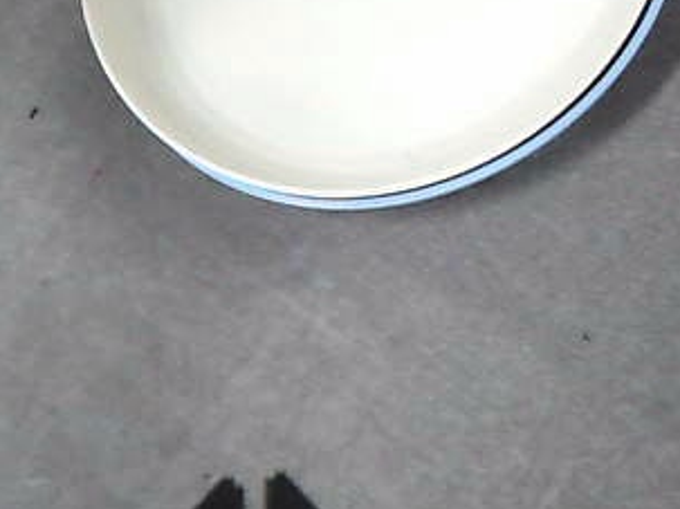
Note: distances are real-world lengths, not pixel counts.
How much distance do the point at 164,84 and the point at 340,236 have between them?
88 mm

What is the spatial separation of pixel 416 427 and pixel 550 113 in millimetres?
108

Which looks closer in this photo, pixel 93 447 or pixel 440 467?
pixel 440 467

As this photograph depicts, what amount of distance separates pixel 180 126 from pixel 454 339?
0.122 m

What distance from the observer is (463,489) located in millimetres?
312

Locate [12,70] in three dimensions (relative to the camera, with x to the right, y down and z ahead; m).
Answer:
(-0.134, -0.075, 0.405)

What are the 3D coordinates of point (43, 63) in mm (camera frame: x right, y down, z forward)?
(-120, -77, 402)

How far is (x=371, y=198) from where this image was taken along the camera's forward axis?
1.090ft

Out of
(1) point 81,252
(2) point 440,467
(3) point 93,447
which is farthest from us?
(1) point 81,252

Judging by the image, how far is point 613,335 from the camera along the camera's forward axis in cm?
31.6

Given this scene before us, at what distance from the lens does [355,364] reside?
0.333 meters

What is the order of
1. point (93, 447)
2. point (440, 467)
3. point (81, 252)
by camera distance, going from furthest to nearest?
1. point (81, 252)
2. point (93, 447)
3. point (440, 467)

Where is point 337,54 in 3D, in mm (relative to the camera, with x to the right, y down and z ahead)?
(-1, -71, 363)

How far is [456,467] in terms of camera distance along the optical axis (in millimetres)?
315

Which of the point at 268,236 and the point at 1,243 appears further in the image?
the point at 1,243

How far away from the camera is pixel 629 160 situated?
0.333m

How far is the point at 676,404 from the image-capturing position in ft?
1.005

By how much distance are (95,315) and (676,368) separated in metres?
0.195

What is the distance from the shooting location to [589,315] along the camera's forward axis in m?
0.320

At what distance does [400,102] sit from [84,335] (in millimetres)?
140

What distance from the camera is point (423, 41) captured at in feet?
1.167

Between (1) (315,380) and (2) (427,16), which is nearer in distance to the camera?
(1) (315,380)

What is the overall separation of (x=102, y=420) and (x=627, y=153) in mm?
197
